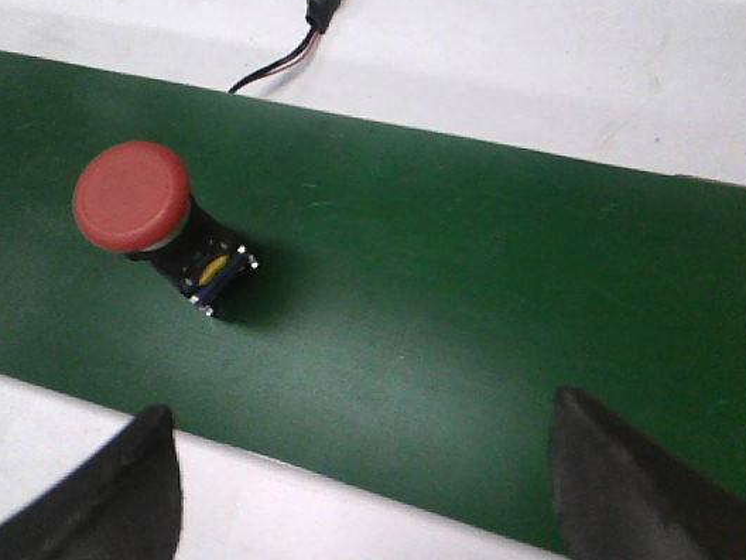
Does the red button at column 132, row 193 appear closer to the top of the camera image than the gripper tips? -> yes
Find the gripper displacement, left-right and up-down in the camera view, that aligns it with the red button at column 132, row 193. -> left by 7.3 centimeters / up by 1.5 centimeters
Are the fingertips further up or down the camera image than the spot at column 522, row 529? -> up
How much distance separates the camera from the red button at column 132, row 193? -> about 21.5 centimeters
